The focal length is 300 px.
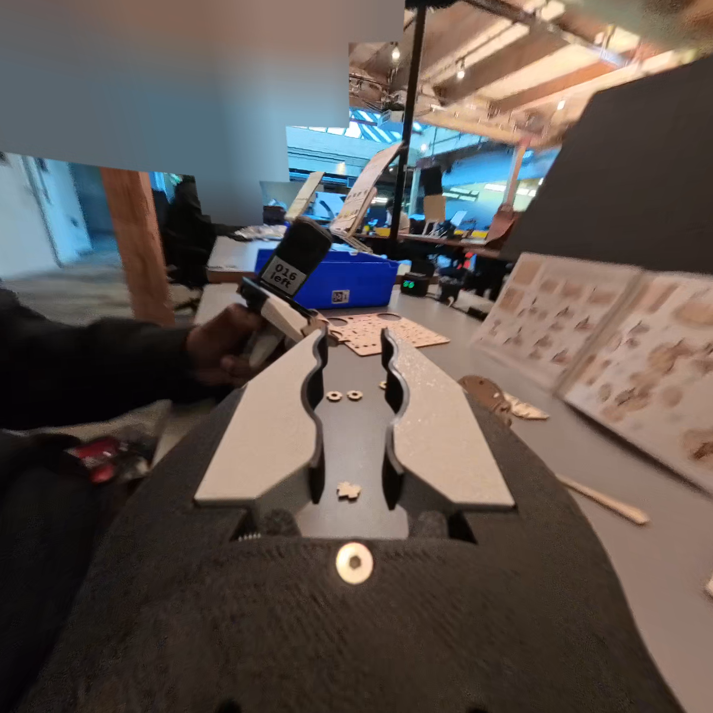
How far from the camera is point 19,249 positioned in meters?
3.520

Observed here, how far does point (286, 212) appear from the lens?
264.6 centimetres

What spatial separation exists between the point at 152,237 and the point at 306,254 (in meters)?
1.830

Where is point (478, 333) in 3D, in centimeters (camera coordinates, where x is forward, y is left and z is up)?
(52.8, -21.6, 4.1)

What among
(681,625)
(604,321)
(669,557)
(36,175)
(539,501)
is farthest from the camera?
(36,175)

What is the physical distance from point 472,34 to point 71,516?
5.998 m

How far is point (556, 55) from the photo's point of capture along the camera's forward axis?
4214 mm

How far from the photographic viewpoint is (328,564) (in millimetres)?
50

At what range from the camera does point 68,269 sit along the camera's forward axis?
13.192ft

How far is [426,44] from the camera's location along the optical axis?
4.628 meters

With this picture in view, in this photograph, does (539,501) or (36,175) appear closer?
(539,501)

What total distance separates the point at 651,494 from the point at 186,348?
16.96 inches

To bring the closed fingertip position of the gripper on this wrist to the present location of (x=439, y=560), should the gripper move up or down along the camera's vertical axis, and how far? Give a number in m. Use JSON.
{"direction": "down", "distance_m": 0.049}

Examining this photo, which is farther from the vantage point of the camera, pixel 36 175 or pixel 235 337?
pixel 36 175

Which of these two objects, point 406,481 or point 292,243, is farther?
point 292,243

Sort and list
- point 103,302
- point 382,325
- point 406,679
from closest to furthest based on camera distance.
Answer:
point 406,679 < point 382,325 < point 103,302

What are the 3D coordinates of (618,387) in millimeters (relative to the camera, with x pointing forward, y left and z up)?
(319, -279, -33)

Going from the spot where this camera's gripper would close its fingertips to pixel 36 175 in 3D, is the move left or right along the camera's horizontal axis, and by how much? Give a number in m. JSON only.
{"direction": "left", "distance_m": 4.072}

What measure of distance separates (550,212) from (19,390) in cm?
71.8

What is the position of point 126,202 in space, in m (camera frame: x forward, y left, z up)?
(1.559, 1.197, 0.804)

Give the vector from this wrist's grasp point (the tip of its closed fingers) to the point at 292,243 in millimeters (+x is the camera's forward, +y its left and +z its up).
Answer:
(155, 66, 102)

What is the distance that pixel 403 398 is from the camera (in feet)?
0.316

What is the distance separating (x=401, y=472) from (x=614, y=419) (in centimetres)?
35.2

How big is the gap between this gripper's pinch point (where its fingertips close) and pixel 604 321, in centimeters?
37.2

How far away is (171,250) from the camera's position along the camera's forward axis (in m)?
2.143

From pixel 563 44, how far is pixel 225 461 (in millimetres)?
6294

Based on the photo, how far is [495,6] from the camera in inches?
124.40
